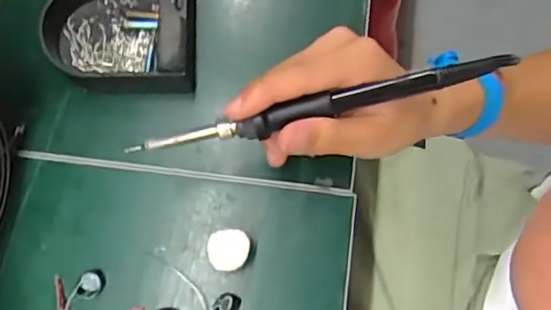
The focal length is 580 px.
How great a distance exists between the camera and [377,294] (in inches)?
22.49

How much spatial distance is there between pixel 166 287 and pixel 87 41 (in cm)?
17.9

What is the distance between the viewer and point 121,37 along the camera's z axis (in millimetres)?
409

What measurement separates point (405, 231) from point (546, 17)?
73.3cm

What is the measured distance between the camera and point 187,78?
0.386 meters

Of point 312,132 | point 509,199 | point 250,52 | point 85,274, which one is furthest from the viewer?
point 509,199

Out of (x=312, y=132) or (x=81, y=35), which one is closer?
(x=312, y=132)

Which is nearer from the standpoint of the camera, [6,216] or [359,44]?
[359,44]

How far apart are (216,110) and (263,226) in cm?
15.6

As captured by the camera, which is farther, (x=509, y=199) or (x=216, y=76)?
(x=509, y=199)

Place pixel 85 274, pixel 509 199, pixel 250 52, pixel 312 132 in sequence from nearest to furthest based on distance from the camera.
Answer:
pixel 312 132 → pixel 85 274 → pixel 250 52 → pixel 509 199

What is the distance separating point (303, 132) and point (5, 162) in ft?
0.675

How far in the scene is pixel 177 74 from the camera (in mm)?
381

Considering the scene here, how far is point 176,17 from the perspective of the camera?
0.384 meters

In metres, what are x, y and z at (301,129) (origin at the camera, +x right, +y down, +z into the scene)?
(0.014, -0.014, 0.314)

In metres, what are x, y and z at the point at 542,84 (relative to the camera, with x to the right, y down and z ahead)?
(0.210, -0.055, 0.455)

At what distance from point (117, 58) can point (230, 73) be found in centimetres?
11.8

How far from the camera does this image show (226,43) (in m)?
0.479

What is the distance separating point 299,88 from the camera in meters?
0.314

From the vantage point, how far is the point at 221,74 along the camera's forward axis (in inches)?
19.54

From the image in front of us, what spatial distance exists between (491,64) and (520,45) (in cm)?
94.9

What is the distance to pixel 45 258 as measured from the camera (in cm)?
38.3

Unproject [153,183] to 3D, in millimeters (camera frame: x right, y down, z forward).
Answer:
(-82, 19, 389)
